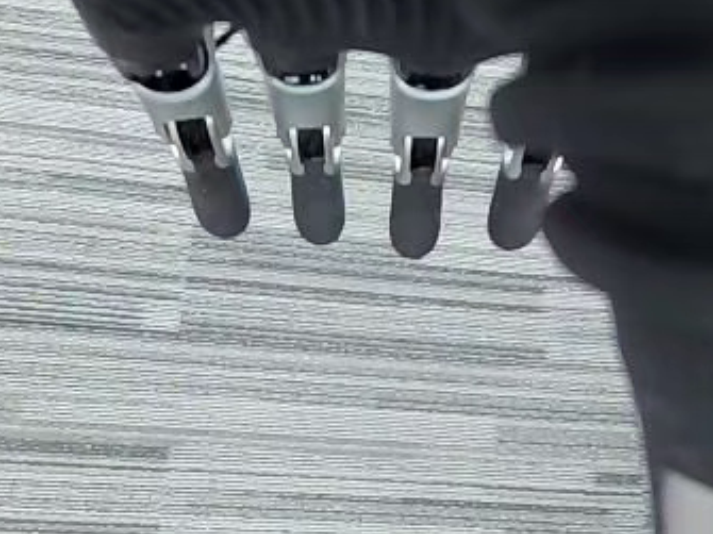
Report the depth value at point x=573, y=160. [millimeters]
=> 66
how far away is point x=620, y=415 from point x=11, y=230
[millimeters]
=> 565
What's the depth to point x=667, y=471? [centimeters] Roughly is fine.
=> 7
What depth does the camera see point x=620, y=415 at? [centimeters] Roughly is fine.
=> 59
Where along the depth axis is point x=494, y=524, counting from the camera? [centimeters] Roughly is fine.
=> 53
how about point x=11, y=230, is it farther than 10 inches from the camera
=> yes
